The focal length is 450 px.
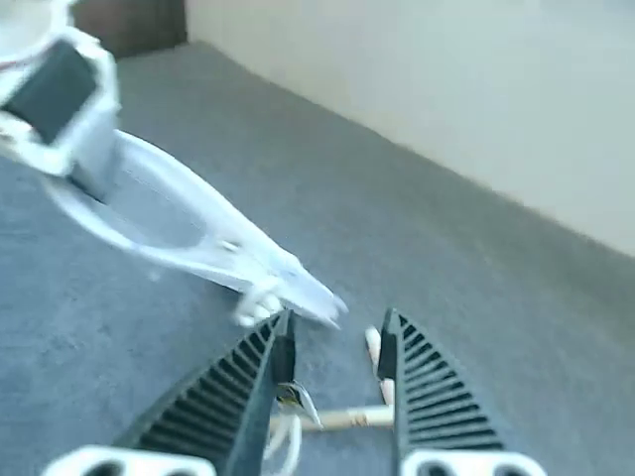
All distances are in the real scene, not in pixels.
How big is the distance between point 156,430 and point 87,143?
0.430 ft

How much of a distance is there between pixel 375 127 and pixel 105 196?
0.416 meters

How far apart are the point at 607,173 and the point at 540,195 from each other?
6.8cm

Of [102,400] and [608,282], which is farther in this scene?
[608,282]

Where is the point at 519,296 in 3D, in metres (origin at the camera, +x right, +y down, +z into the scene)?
(0.171, 0.052, 0.405)

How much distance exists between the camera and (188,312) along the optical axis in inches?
14.06

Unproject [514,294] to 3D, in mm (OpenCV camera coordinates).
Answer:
(167, 50, 406)

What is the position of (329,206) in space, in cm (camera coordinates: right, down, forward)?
(0.0, -3.3, 46.7)

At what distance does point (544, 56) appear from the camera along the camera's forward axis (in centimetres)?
40.2

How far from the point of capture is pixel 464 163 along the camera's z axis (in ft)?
1.690

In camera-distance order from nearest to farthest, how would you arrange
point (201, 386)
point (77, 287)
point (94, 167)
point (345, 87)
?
point (201, 386) → point (94, 167) → point (77, 287) → point (345, 87)

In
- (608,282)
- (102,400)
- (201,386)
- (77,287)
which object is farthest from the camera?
(608,282)

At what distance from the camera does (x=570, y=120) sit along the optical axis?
1.379 feet

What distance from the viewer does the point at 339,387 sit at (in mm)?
323

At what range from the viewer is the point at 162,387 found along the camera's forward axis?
0.313m

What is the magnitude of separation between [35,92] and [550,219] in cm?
48.0

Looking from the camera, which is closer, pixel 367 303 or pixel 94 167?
pixel 94 167

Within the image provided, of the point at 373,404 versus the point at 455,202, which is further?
the point at 455,202

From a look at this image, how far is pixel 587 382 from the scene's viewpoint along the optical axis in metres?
0.348

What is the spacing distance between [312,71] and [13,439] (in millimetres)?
496

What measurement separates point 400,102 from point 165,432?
49.9cm

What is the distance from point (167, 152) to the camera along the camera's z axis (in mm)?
508

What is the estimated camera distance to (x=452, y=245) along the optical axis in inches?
17.49
